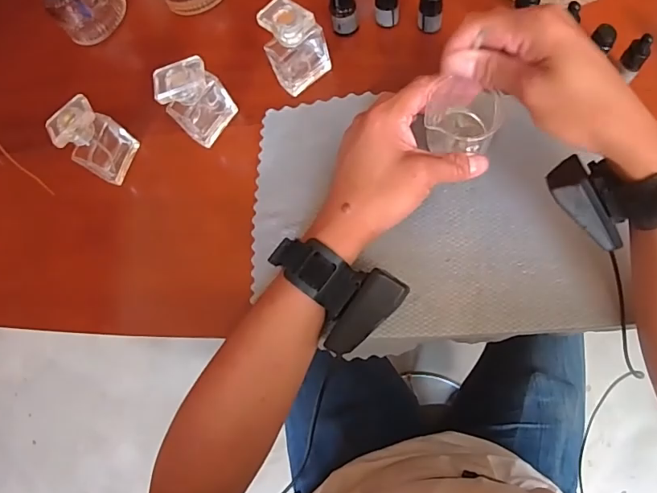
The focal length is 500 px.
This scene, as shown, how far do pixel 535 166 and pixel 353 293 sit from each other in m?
0.191

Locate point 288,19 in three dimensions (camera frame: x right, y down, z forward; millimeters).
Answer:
(-34, -176, 356)

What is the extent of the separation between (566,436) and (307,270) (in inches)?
17.09

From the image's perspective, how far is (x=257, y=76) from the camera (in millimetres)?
453

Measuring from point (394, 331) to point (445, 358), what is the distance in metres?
0.823

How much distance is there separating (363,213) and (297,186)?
99mm

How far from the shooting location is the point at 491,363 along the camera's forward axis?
0.670 metres

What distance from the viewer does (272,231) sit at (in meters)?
0.415

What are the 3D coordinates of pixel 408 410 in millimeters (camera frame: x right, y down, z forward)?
(102, 215, 620)

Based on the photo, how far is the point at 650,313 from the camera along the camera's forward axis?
0.993 feet

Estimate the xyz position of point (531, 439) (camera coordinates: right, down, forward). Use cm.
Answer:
(24.4, 23.8, 53.7)

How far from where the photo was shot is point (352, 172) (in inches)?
14.03

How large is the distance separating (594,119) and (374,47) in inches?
9.95

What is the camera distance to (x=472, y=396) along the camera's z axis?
2.063 feet

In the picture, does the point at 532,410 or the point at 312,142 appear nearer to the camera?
the point at 312,142

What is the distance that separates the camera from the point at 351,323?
35.9 centimetres

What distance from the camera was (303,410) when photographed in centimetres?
61.2

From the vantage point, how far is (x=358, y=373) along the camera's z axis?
61.0cm

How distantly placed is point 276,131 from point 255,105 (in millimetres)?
37
